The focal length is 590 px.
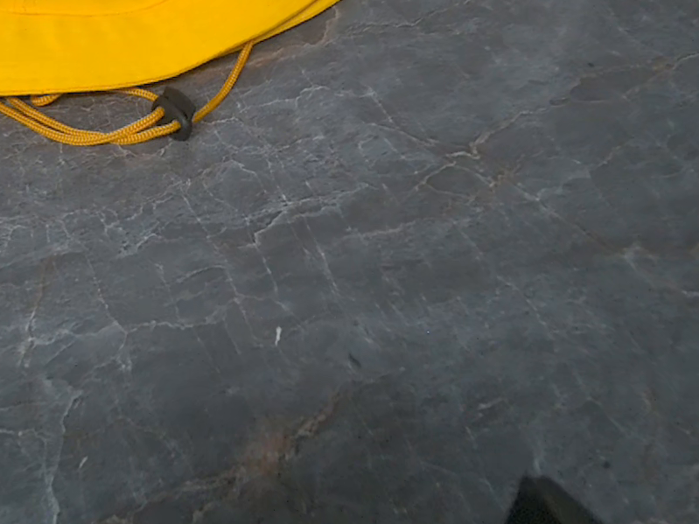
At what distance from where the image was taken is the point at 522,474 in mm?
198

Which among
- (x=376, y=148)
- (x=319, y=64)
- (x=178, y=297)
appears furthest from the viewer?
(x=319, y=64)

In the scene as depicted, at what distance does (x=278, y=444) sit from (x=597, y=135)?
7.77 inches

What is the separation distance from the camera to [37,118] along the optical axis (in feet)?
0.761

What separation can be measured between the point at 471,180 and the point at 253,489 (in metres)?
0.146

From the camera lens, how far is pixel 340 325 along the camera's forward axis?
21.1cm

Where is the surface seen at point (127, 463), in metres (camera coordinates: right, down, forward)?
(-0.067, 0.055, 0.174)

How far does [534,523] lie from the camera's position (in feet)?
0.309

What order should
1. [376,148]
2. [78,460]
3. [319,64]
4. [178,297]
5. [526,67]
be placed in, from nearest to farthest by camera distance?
[78,460] < [178,297] < [376,148] < [319,64] < [526,67]

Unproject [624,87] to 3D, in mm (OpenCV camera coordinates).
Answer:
(129, -82, 310)

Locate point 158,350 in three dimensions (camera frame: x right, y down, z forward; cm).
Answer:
(-6.5, 2.7, 19.3)

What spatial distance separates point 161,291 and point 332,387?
66mm

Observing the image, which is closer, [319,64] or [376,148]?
[376,148]

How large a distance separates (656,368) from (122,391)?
17.6cm

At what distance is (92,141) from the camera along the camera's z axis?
230 mm

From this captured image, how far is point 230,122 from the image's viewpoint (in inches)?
9.91

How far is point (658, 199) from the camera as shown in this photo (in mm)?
271

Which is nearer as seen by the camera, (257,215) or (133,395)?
(133,395)

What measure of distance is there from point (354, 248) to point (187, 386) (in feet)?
0.258

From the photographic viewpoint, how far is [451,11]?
328 mm

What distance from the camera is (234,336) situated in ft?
0.661

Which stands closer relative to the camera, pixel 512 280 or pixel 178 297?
pixel 178 297
